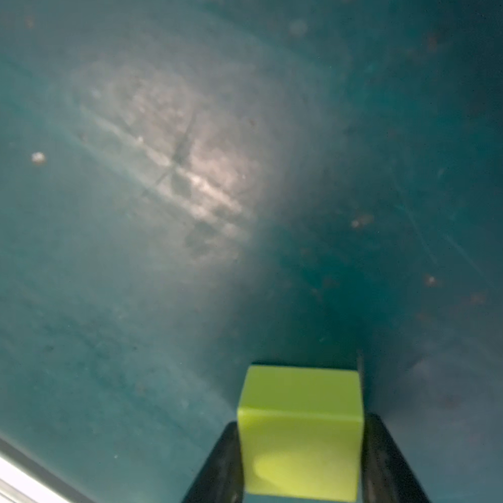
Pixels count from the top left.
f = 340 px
**Question:** Not the length, the width: how wide is the cube at (299, 408)?
**Answer:** About 1.2 inches.

**Question:** How far does the cube at (299, 408) lie from the point of view of this shot?
**Answer:** I'd say 3.2 inches.

